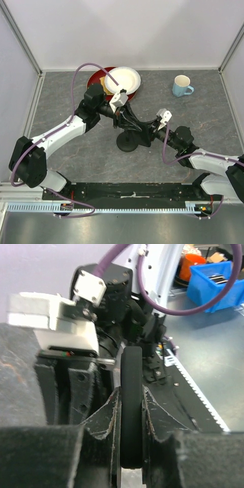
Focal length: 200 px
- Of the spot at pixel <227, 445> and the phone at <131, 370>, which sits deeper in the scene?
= phone at <131, 370>
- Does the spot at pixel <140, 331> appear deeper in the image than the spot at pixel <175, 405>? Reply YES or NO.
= NO.
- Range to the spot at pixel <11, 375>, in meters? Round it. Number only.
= 0.50
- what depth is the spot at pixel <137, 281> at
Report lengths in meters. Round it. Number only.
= 0.29
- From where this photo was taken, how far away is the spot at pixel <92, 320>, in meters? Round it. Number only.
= 0.16
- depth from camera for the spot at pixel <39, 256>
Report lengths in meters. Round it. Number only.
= 0.56
